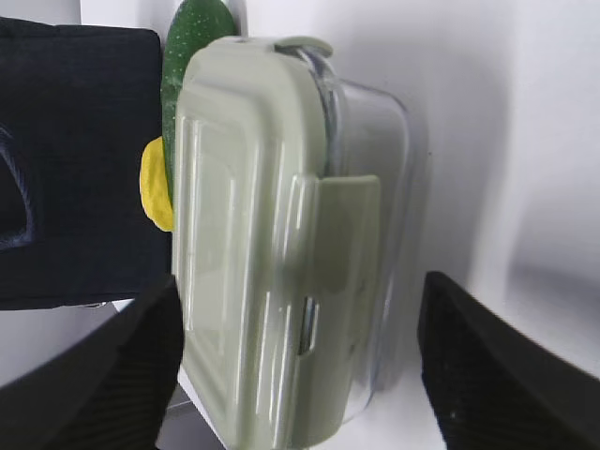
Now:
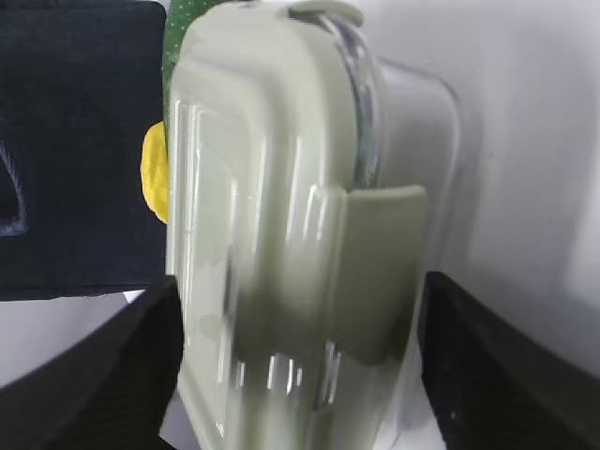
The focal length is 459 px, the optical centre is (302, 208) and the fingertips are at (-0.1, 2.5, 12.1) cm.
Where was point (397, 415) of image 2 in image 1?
[370, 377]
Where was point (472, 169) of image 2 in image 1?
[421, 168]
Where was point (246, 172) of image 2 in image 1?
[242, 172]
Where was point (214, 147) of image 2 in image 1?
[215, 154]
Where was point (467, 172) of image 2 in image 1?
[417, 171]
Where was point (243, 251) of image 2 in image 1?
[241, 237]
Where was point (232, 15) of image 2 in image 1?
[230, 48]
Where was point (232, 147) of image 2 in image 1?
[231, 152]
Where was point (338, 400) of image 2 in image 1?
[318, 344]
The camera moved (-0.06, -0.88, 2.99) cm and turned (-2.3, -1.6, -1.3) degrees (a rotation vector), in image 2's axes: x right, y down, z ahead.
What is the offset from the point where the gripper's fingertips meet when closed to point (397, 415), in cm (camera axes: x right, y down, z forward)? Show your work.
Same point in image 1: (370, 377)
Lens distortion: small
With the camera's turn undone = (370, 377) rotated by (2.3, 1.6, 1.3) degrees = (379, 359)
Parallax in y = 359 - 415 = -56 px
Pixels from centre = 359 - 208 = 151 px
Depth = (focal length * move down - pixels from centre * move ahead) / parallax = (459 * (-0.88) - 151 * 2.99) / (-56) = (-403.92 - 451.49) / (-56) = -855.41 / (-56) = 15.3 cm
Right of the camera = (x - centre x) * depth / focal length = (397 - 302) * 15.3 / 459 = 3.2 cm
Down from the camera = (y - centre y) * depth / focal length = (415 - 208) * 15.3 / 459 = 6.9 cm
Offset = (right, down, depth) - fingertips = (3.2, 6.9, 15.3) - (-0.1, 2.5, 12.1) = (3.3, 4.4, 3.2) cm
If I closed now, would that point be between the fingertips? no
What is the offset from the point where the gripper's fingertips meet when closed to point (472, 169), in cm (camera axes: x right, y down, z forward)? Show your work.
Same point in image 1: (421, 168)
Lens distortion: small
With the camera's turn undone = (421, 168) rotated by (2.3, 1.6, 1.3) degrees = (436, 152)
Parallax in x = 436 - 472 = -36 px
Pixels from centre = 436 - 302 = 134 px
Depth = (focal length * move right - pixels from centre * move ahead) / parallax = (459 * (-0.06) - 134 * 2.99) / (-36) = (-27.54 - 400.66) / (-36) = -428.2 / (-36) = 11.9 cm
Right of the camera = (x - centre x) * depth / focal length = (472 - 302) * 11.9 / 459 = 4.4 cm
Down from the camera = (y - centre y) * depth / focal length = (169 - 208) * 11.9 / 459 = -1.0 cm
Offset = (right, down, depth) - fingertips = (4.4, -1.0, 11.9) - (-0.1, 2.5, 12.1) = (4.5, -3.5, -0.2) cm
If I closed now, would that point be between the fingertips? no
